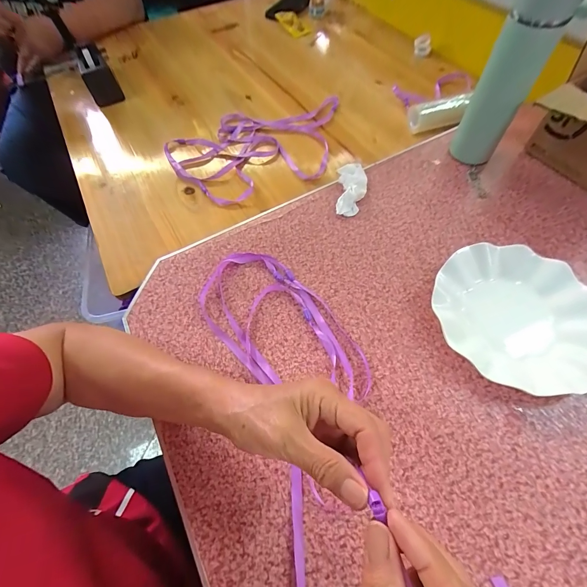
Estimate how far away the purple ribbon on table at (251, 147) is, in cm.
58.4
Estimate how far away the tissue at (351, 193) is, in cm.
47.2
